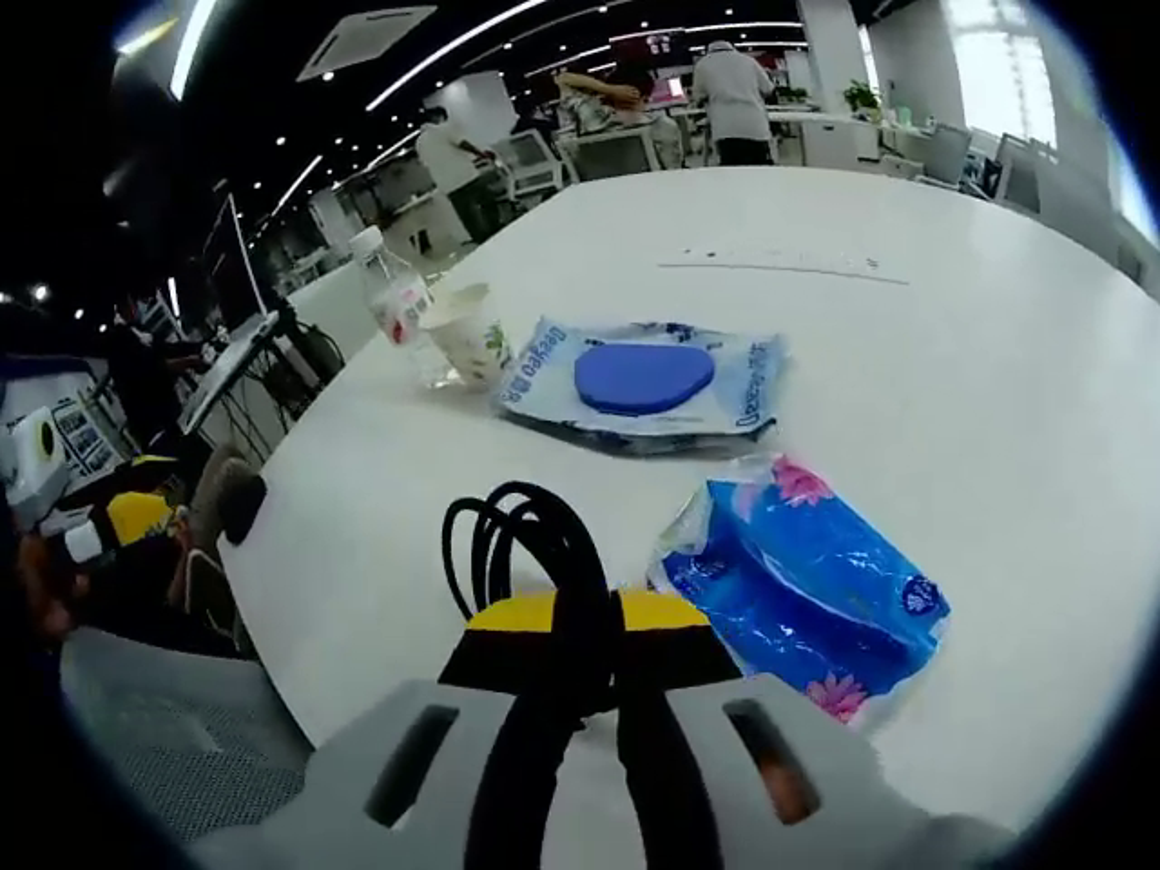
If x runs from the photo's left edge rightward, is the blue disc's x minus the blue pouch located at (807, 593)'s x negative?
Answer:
yes
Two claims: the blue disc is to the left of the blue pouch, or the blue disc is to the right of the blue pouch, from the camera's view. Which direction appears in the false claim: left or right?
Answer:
right
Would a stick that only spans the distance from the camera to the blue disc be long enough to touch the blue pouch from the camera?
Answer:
yes
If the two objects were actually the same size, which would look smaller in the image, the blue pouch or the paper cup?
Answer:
the paper cup
